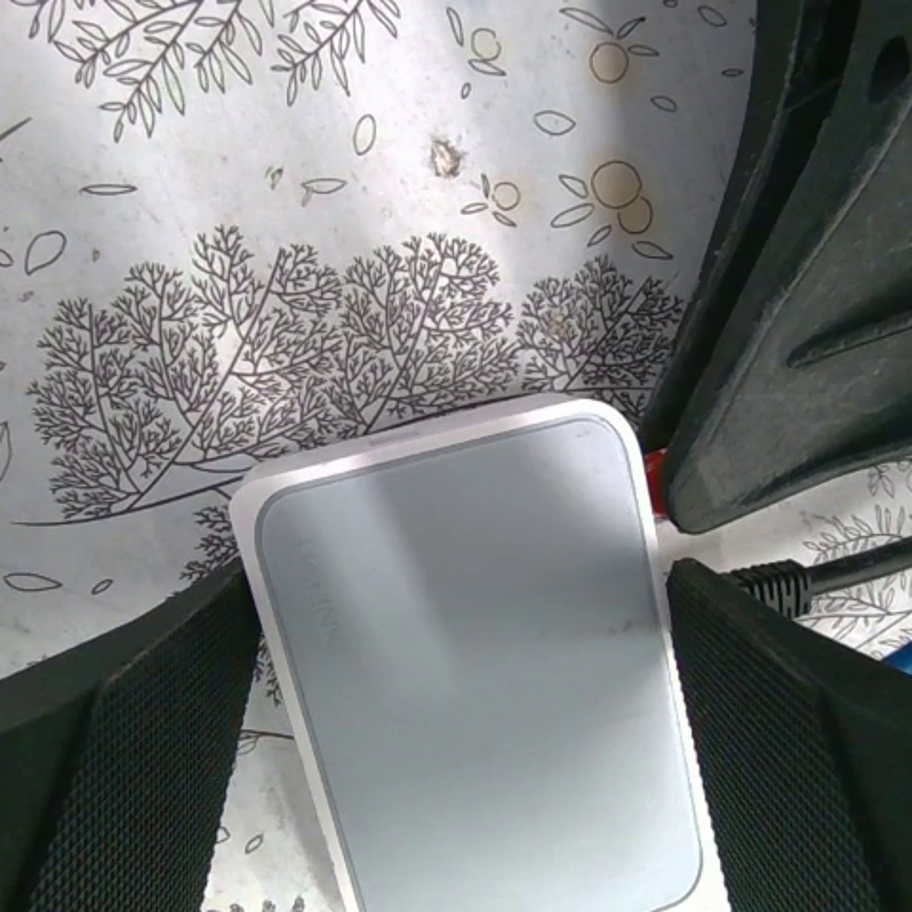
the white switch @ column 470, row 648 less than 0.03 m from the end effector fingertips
yes

